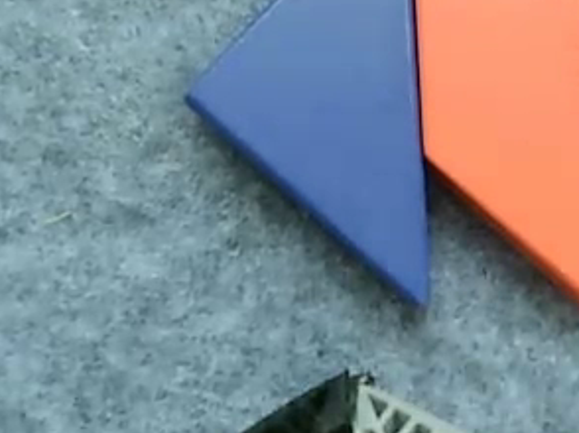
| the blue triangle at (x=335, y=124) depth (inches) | 5.0 |
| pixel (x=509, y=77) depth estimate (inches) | 5.0 |
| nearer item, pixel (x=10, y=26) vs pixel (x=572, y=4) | pixel (x=572, y=4) |
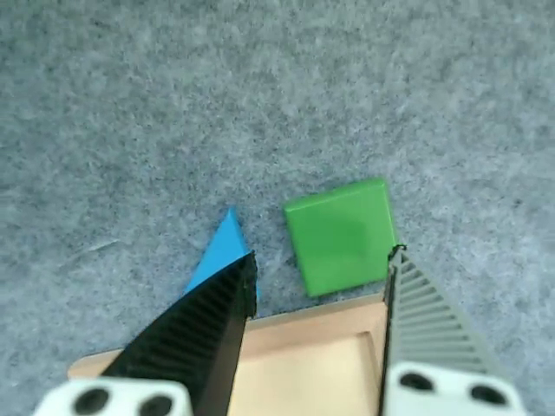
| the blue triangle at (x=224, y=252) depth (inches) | 5.4 |
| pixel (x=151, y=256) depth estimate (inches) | 5.7 |
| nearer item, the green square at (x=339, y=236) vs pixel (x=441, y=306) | pixel (x=441, y=306) |
